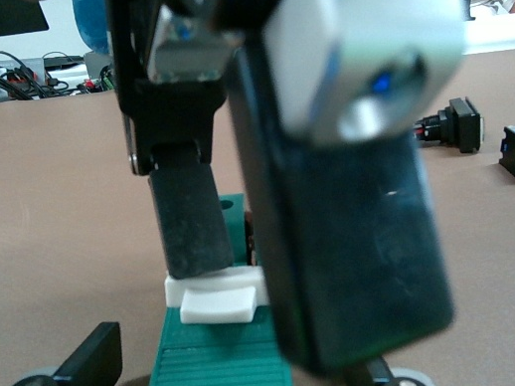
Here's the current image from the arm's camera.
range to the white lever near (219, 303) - 129 millimetres
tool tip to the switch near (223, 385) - 51 millimetres
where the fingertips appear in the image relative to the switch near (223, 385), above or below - Above
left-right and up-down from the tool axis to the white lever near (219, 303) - Left 2 millimetres / up 31 millimetres
